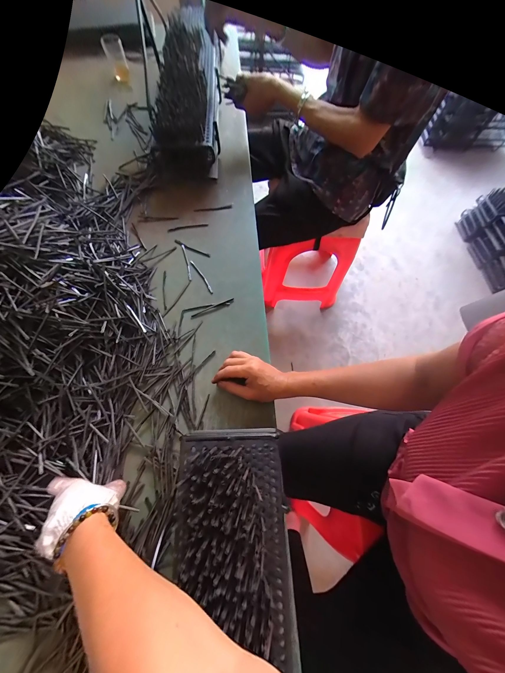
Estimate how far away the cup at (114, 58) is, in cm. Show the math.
Edge pixels: (111, 33), (126, 84)
True size ≈ 16.0 cm
Size in pixels = √((126 − 111)² + (84 − 33)²) = 53 px
Focal length ≈ 230 px
Distance = focal length × true size ÷ size in pixels = 230 × 16.0 ÷ 53 = 69.4 cm
